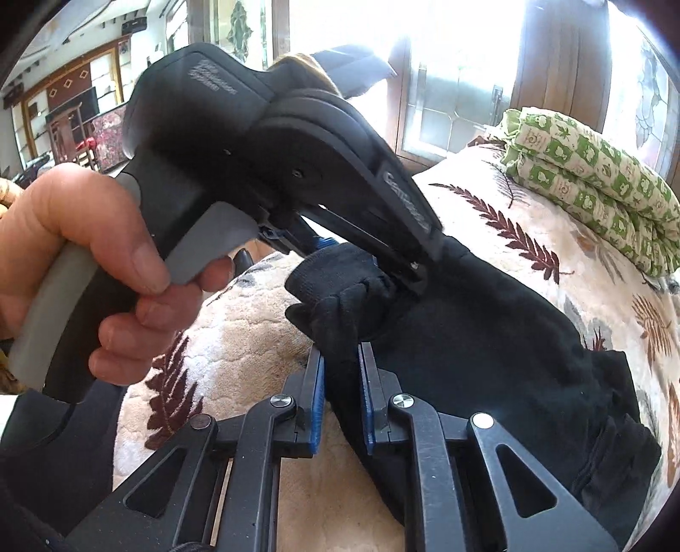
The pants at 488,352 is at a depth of 5.8 inches.
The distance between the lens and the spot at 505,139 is 13.4 inches.
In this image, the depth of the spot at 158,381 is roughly 5.9 inches.
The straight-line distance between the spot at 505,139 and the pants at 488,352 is 16.0 inches.
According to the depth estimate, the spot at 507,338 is 5.9 inches from the camera.
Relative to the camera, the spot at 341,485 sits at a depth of 4.3 inches.
